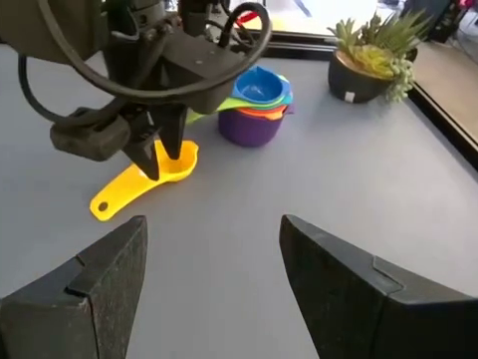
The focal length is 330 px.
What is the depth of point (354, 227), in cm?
34.4
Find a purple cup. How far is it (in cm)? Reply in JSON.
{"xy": [249, 131], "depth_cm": 39.1}
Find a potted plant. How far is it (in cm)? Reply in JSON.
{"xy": [370, 65], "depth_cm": 45.1}
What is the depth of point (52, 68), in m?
0.492
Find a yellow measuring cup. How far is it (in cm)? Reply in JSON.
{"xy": [131, 183], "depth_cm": 33.5}
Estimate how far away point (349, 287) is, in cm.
6.9
